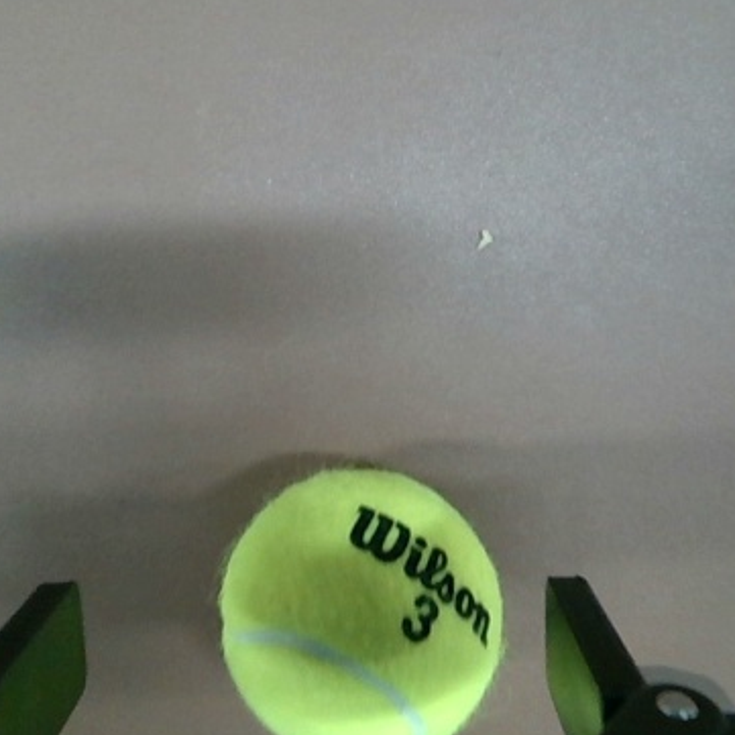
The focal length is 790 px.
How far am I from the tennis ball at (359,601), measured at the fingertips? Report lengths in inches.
The distance from the fingertips to the tennis ball at (359,601) is 0.4 inches.

